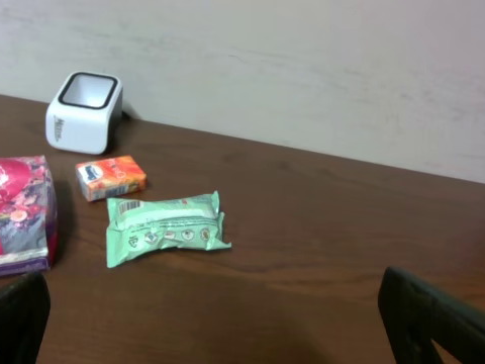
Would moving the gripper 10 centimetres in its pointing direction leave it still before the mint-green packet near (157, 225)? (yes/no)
Yes.
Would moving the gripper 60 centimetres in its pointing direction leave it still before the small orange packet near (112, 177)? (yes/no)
No.
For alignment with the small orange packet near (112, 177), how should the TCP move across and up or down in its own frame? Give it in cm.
Left 11.7 centimetres / down 8.8 centimetres.
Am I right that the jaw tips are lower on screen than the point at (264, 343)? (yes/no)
No.
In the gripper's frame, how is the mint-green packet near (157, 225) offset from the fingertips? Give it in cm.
Left 5.2 centimetres / down 10.2 centimetres / forward 20.1 centimetres.
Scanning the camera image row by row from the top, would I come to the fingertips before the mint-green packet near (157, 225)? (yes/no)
No.
